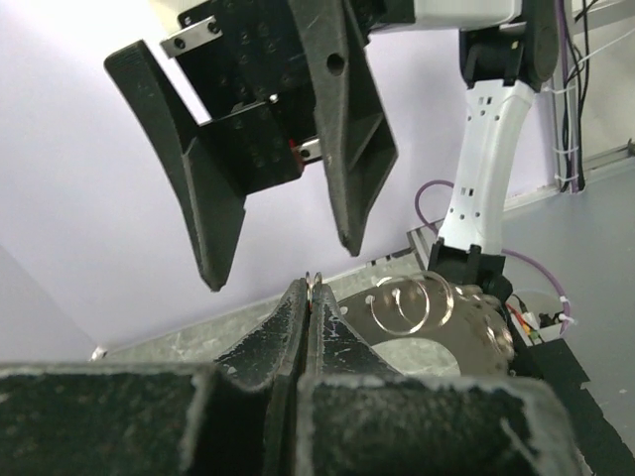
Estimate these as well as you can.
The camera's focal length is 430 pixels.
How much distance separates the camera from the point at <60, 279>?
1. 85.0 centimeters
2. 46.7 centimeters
1

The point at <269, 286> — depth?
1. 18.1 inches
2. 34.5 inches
2

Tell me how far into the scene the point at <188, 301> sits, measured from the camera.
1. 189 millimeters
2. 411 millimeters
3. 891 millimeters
3

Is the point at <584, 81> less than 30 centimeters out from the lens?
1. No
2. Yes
1

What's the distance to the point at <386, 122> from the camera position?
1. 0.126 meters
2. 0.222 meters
2

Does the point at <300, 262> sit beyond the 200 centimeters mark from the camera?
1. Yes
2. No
2

